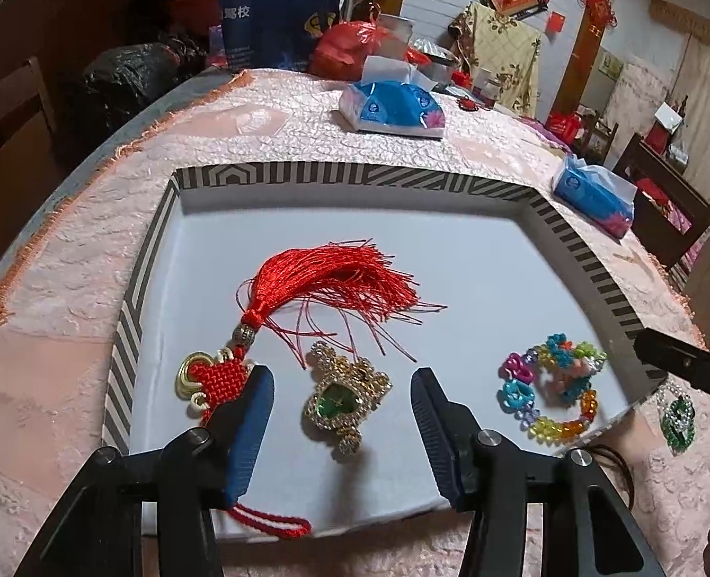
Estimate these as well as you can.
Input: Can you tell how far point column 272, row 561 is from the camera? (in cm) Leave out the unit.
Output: 9.3
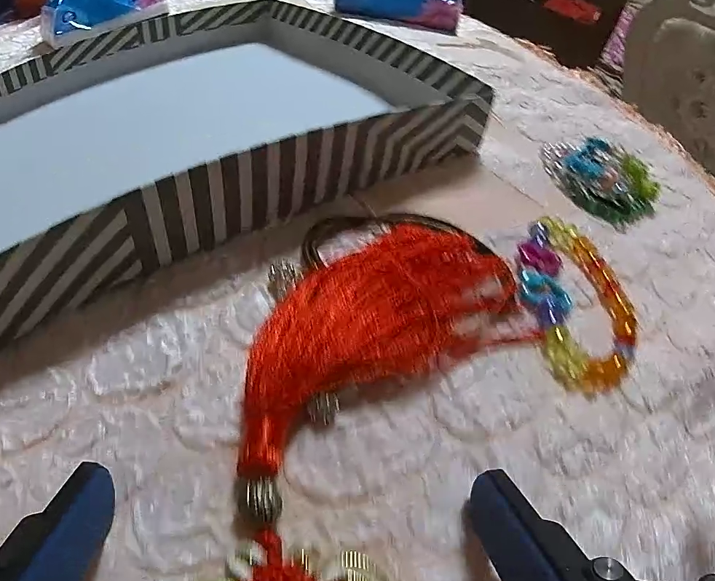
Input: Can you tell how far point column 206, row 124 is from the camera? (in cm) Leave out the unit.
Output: 22.0
